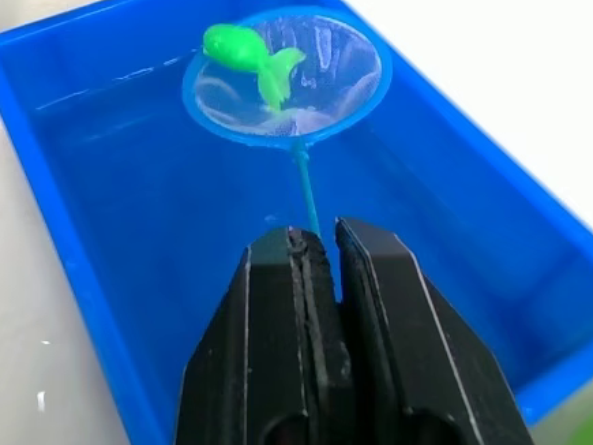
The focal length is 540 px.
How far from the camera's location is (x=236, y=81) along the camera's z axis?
197 mm

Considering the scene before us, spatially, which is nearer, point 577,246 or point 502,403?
point 502,403

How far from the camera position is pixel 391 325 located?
0.064m

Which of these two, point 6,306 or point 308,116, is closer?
point 308,116

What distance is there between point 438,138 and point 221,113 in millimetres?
108

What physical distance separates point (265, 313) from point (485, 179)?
0.612ft

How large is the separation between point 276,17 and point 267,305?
0.163 m

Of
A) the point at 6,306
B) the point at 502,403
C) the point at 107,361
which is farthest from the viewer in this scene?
the point at 6,306

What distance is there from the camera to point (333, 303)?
71 mm

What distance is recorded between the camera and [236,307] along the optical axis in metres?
0.068

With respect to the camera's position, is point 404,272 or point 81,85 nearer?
point 404,272

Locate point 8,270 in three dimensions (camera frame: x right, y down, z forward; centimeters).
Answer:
(-14.9, 2.5, 27.3)

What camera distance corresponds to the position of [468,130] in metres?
0.232

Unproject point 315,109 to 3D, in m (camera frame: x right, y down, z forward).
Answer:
(0.007, -0.040, 0.187)

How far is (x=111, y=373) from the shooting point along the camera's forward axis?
17.4cm

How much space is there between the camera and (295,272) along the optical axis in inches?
2.89

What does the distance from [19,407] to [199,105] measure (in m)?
0.163

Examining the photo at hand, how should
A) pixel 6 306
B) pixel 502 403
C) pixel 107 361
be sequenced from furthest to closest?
pixel 6 306, pixel 107 361, pixel 502 403

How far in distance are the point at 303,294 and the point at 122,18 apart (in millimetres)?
266

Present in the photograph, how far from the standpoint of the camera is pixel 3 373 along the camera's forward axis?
0.814 ft

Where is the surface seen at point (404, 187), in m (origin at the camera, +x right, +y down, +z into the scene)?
(0.054, -0.018, 0.271)

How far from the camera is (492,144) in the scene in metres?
0.227
